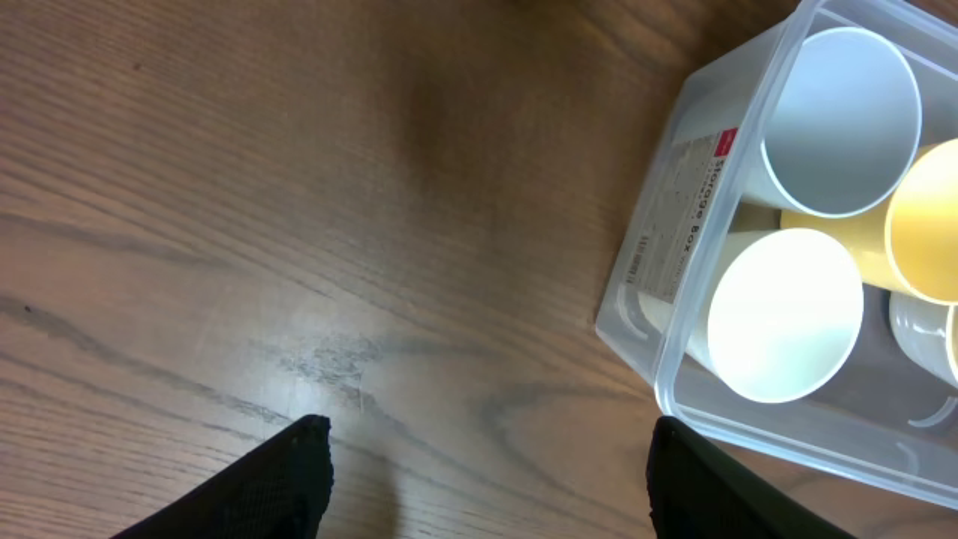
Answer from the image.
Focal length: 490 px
forward gap from fingertips along the approach axis to the container @ (x=870, y=428) - 180 mm
the container @ (x=870, y=428) left-right relation to gripper - right
